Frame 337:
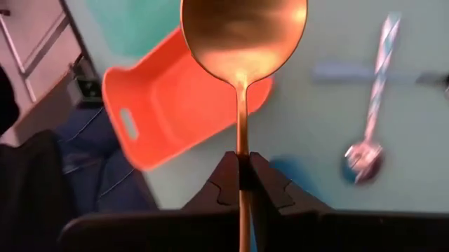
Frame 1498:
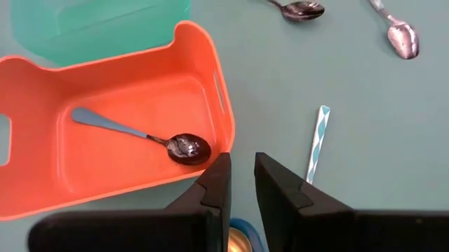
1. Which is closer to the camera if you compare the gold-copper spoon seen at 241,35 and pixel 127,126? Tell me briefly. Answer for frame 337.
The gold-copper spoon seen at 241,35 is in front.
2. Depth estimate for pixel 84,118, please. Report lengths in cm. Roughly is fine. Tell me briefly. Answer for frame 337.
Estimated at 54 cm.
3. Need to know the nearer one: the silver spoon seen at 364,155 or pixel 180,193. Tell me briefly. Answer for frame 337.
Closer: the silver spoon seen at 364,155
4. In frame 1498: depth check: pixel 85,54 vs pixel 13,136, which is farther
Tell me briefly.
It's pixel 85,54.
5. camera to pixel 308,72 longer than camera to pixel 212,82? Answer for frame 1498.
Yes.
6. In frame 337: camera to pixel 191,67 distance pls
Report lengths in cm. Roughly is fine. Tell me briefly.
32 cm from the camera.
